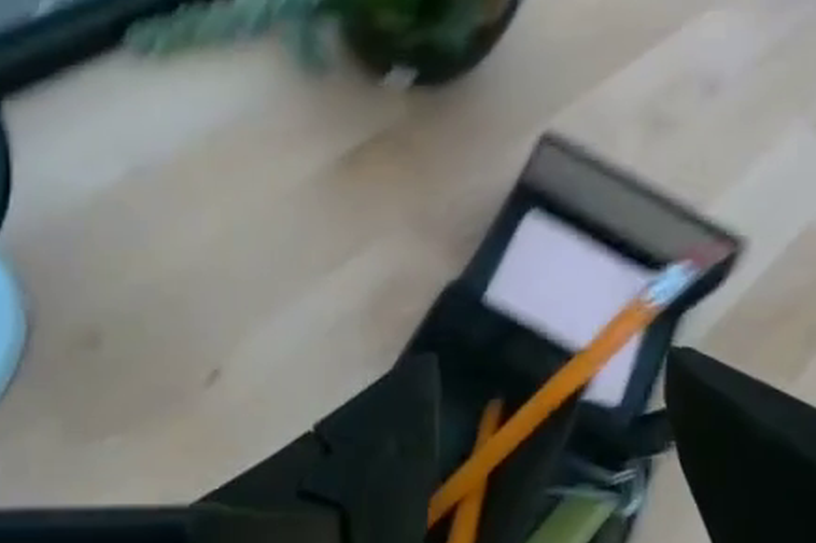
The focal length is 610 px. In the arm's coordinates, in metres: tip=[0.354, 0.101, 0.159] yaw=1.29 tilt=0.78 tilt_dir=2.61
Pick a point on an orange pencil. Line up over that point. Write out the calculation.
Orange pencil: pixel (671, 282)
Where the gripper would land: (425, 455)
Gap right in the picture ≈ 0.048 m
Gap up in the picture ≈ 0.035 m
Picture right, in the arm's axes = (cos(yaw), sin(yaw)) = (cos(1.29), sin(1.29)) = (0.277, 0.961)
Picture up, in the arm's axes = (-sin(yaw), cos(yaw)) = (-0.961, 0.277)
Move = gap right × picture right + gap up × picture up = 0.048 × (0.277, 0.961) + 0.035 × (-0.961, 0.277) = (-0.020, 0.056) m
Goal = tip + move = (0.354, 0.101) + (-0.020, 0.056) = (0.334, 0.157) m
Distance to move = √((-0.020)² + 0.056²) = 0.059 m
Lined up before the move (within 0.02 m)? 0.059 ≥ 0.02, so no
